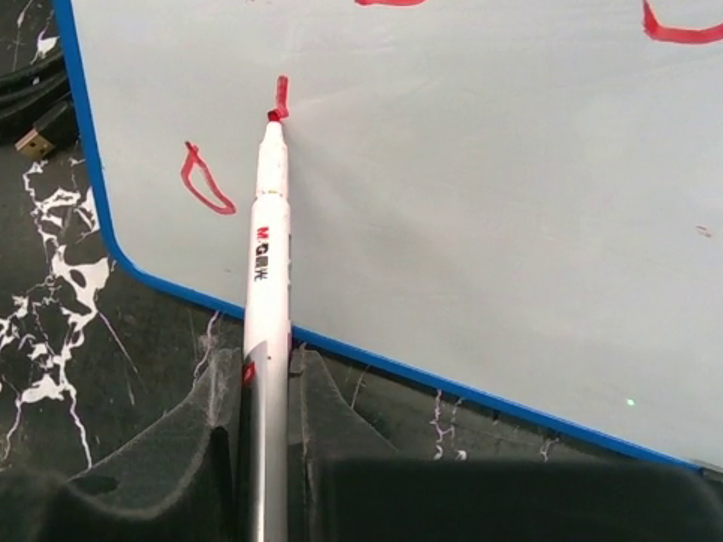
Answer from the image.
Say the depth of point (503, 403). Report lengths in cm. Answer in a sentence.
Along the camera's viewing axis, point (503, 403) is 23 cm out.
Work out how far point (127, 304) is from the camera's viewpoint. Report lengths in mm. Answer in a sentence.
Point (127, 304) sits 267 mm from the camera.
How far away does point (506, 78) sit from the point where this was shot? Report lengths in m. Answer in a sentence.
In this image, the depth of point (506, 78) is roughly 0.15 m.
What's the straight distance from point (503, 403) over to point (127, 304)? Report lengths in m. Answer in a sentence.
The distance of point (503, 403) from point (127, 304) is about 0.16 m.
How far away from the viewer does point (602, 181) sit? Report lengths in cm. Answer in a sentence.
In this image, the depth of point (602, 181) is roughly 16 cm.
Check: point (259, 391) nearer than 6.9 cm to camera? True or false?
false
